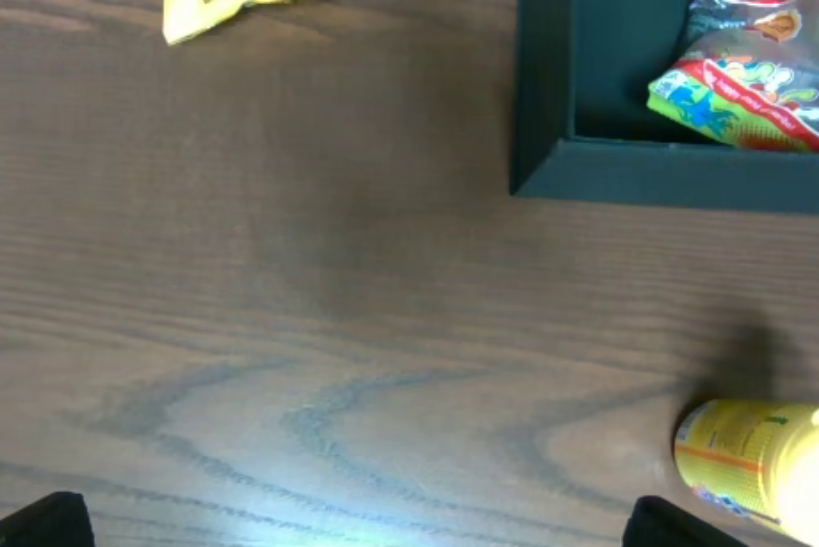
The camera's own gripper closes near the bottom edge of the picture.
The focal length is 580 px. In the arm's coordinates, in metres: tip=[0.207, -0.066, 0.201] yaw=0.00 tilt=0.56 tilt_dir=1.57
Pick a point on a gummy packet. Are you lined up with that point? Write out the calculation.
Gummy packet: pixel (777, 82)
Spot straight below the gripper: (348, 425)
Gap right in the image ≈ 0.199 m
Gap up in the image ≈ 0.163 m
Image right, in the arm's axes = (cos(yaw), sin(yaw)) = (cos(0.00), sin(0.00)) = (1.000, 0.000)
Image up, in the arm's axes = (-sin(yaw), cos(yaw)) = (0.000, 1.000)
Move = gap right × image right + gap up × image up = 0.199 × (1.000, 0.000) + 0.163 × (0.000, 1.000) = (0.199, 0.163) m
Goal = tip + move = (0.207, -0.066) + (0.199, 0.163) = (0.406, 0.097) m
Distance to move = √(0.199² + 0.163²) = 0.257 m
Lined up (within 0.02 m)? 0.257 ≥ 0.02, so no
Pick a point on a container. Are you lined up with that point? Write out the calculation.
Container: pixel (803, 465)
Spot straight below the gripper: (348, 425)
Gap right in the image ≈ 0.170 m
Gap up in the image ≈ -0.007 m
Image right, in the arm's axes = (cos(yaw), sin(yaw)) = (cos(0.00), sin(0.00)) = (1.000, 0.000)
Image up, in the arm's axes = (-sin(yaw), cos(yaw)) = (0.000, 1.000)
Move = gap right × image right + gap up × image up = 0.170 × (1.000, 0.000) + (-0.007) × (0.000, 1.000) = (0.170, -0.007) m
Goal = tip + move = (0.207, -0.066) + (0.170, -0.007) = (0.377, -0.073) m
Distance to move = √(0.170² + (-0.007)²) = 0.170 m
Lined up (within 0.02 m)? 0.170 ≥ 0.02, so no
